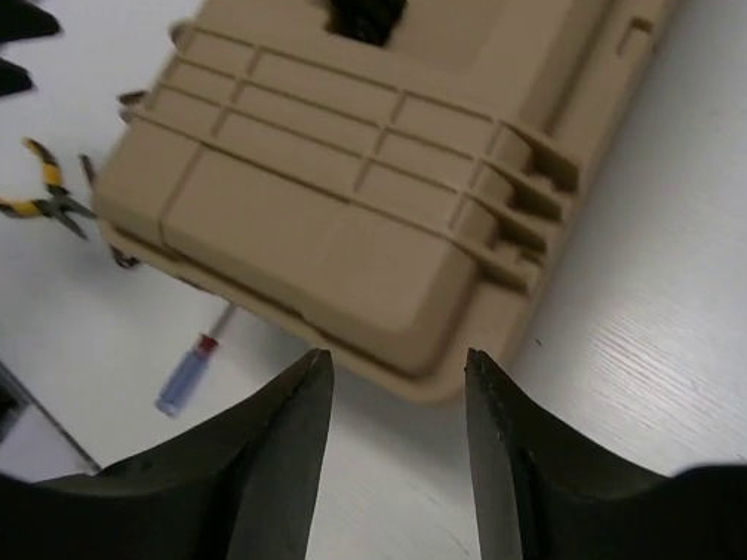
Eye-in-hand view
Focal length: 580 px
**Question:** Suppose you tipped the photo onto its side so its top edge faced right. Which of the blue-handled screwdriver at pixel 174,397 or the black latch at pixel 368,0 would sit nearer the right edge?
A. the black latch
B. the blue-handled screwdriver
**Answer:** A

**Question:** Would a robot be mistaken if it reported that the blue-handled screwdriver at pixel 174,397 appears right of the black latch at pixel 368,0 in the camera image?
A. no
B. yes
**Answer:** B

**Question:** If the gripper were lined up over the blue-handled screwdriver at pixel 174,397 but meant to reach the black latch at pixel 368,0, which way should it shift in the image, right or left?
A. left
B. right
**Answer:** B

